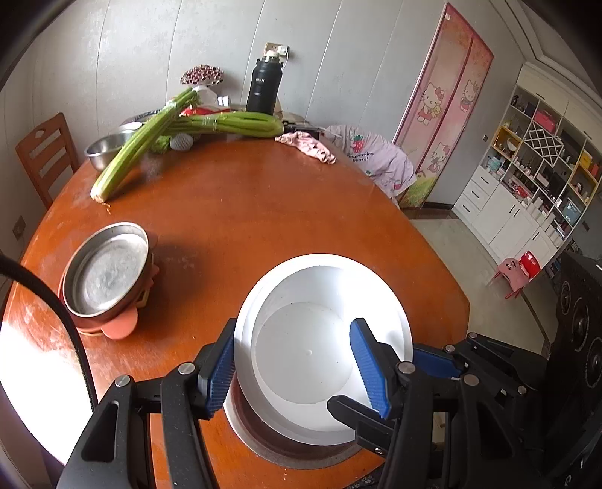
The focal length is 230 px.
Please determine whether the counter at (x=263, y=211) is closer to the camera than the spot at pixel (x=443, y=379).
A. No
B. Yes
A.
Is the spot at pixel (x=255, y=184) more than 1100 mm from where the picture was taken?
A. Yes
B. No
B.
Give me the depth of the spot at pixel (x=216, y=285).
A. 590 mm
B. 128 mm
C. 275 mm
C.
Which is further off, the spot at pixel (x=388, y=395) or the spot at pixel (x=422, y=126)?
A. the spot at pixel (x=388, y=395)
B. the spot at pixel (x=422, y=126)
B.
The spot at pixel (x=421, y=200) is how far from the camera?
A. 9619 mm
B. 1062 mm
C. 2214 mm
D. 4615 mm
C.
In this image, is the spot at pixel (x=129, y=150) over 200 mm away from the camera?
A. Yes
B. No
A.
